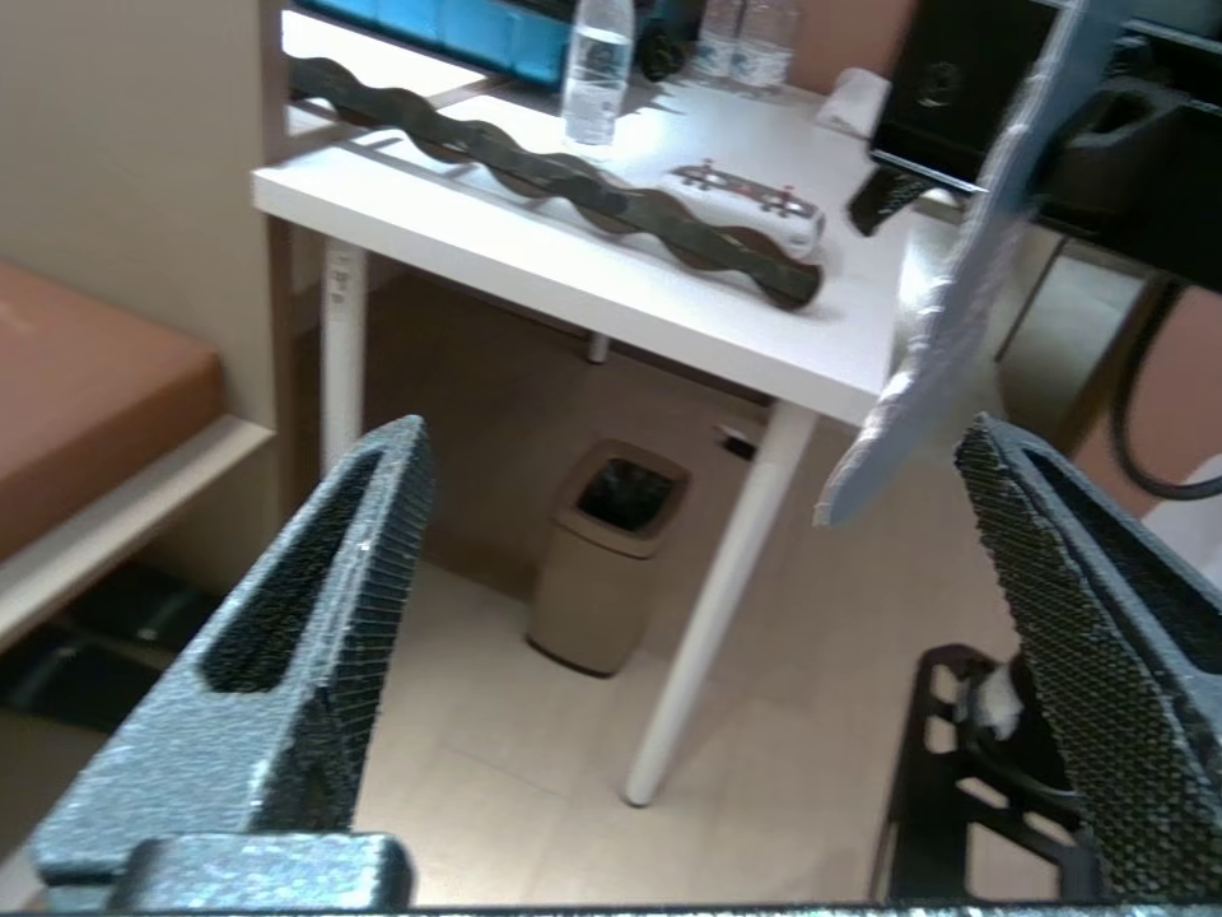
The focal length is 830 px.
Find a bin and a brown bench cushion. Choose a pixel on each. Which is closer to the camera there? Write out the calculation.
Bin: pixel (623, 488), depth ≈ 118.9 cm
Brown bench cushion: pixel (0, 392), depth ≈ 70.2 cm
Depths: 70.2 < 118.9
Closer to the camera: brown bench cushion
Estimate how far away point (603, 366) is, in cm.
194.3
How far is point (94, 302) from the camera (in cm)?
84.5
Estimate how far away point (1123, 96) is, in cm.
18.1
